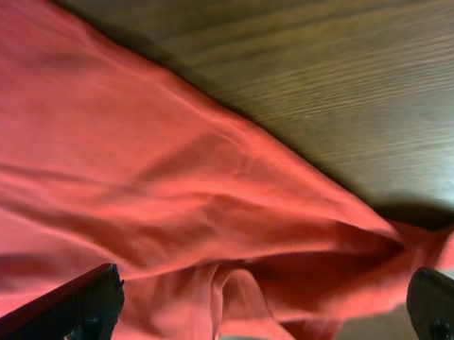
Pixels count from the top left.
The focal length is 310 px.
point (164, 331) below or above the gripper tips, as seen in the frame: below
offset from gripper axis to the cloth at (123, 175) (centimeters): left by 10, then down by 2
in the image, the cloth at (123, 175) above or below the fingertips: above
